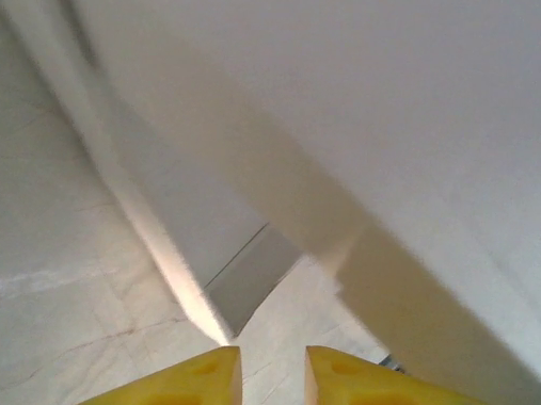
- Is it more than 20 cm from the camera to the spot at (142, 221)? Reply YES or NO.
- NO
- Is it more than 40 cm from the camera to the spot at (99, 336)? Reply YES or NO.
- NO
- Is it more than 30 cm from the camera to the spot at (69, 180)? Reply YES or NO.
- NO
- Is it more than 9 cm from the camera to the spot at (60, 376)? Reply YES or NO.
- YES
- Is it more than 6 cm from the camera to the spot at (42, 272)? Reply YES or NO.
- YES
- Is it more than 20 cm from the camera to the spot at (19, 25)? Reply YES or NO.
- NO
